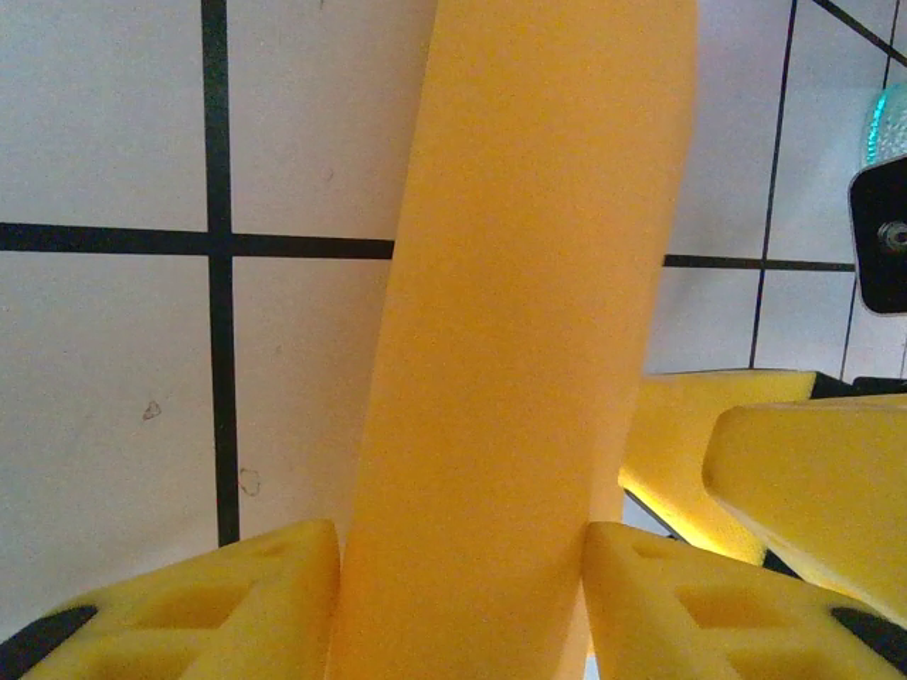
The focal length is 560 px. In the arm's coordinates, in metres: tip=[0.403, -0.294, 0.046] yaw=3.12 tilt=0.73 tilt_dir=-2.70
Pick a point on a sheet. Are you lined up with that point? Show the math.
Sheet: at (525, 284)
Spot straight below the gripper: (459, 547)
Gap right in the image ≈ 0.002 m
Gap up in the image ≈ 0.044 m
Image right, in the arm's axes = (cos(yaw), sin(yaw)) = (cos(3.12), sin(3.12)) = (-1.000, 0.022)
Image up, in the arm's axes = (-sin(yaw), cos(yaw)) = (-0.022, -1.000)
Move = gap right × image right + gap up × image up = 0.002 × (-1.000, 0.022) + 0.044 × (-0.022, -1.000) = (-0.003, -0.044) m
Goal = tip + move = (0.403, -0.294) + (-0.003, -0.044) = (0.400, -0.338) m
Length of the move = √((-0.003)² + (-0.044)²) = 0.044 m
Lined up (within 0.02 m)? 0.044 ≥ 0.02, so no
